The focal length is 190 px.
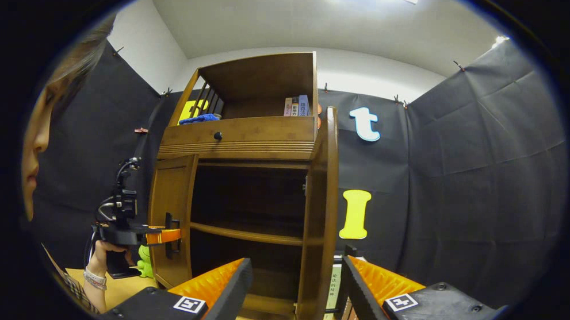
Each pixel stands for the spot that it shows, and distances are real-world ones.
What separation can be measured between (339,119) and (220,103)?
772mm

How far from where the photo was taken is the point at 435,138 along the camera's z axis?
2.528ft

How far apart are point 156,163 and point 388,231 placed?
1.19 m

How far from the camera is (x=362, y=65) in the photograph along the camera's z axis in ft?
5.23

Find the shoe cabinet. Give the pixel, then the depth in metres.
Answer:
(248, 137), 0.529 metres

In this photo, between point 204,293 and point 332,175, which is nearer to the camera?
point 204,293

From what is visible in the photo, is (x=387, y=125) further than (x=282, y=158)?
Yes

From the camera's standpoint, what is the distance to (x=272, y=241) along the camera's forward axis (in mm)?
423

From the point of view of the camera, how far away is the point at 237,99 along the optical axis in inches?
42.06

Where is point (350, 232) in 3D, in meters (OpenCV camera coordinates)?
(0.358, 0.445, 0.888)

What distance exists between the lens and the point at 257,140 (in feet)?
1.70

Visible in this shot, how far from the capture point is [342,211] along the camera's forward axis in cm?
93.0

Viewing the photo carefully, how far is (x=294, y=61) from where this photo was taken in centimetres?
73.4

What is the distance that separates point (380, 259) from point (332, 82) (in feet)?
5.01

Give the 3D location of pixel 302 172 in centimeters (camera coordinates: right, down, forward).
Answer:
(5.0, 3.9, 53.0)

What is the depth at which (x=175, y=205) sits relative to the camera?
437mm

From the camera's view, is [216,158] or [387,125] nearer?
[216,158]

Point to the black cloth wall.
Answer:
[472, 166]

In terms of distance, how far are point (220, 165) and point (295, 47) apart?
2057 millimetres

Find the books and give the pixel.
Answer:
(335,292)
